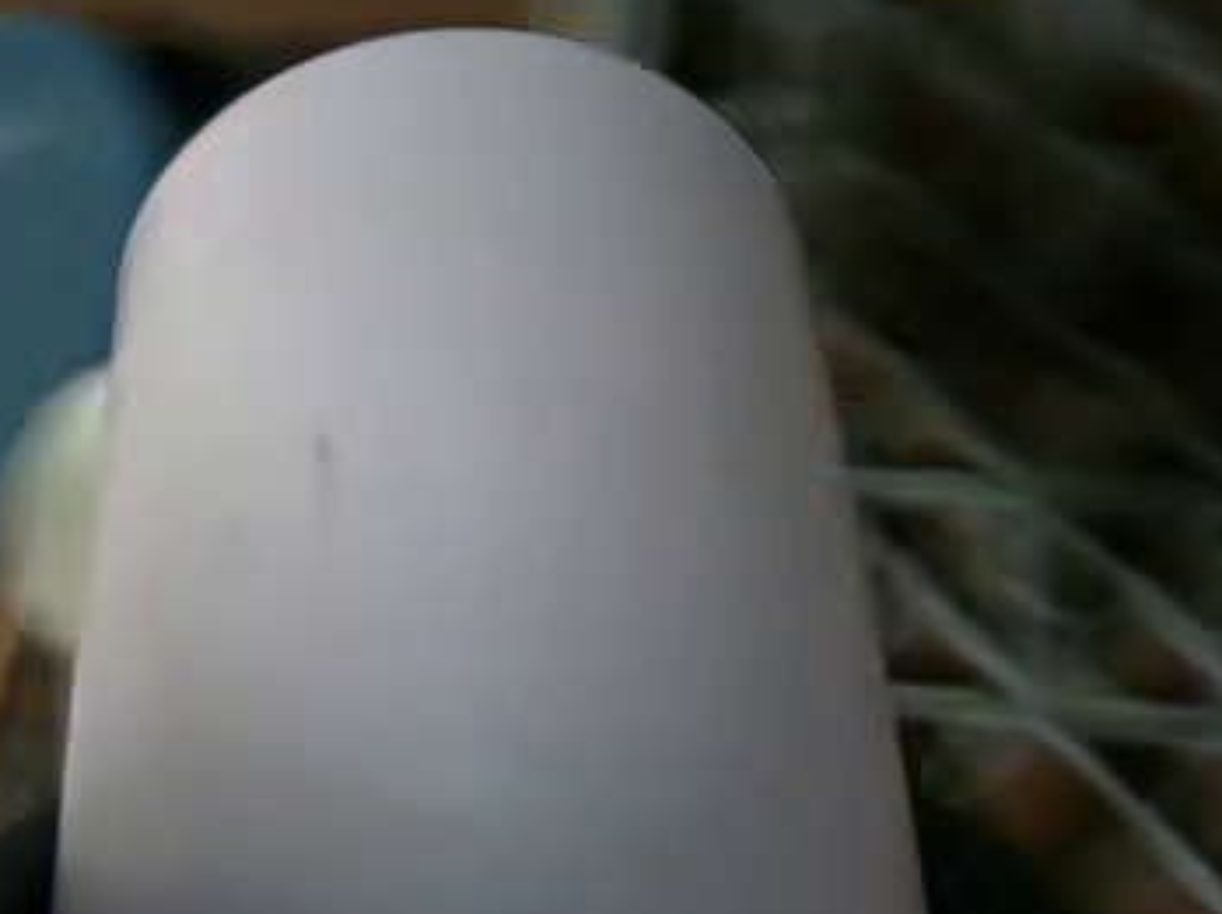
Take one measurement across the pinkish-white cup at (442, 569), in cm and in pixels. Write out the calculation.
Actual span ≈ 5.8 cm
Opposite edges: (96, 569), (859, 569)
Span in the image = 859 - 96 = 763 px
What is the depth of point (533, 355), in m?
0.079
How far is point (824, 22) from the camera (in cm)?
34.0
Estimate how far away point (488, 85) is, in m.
0.090
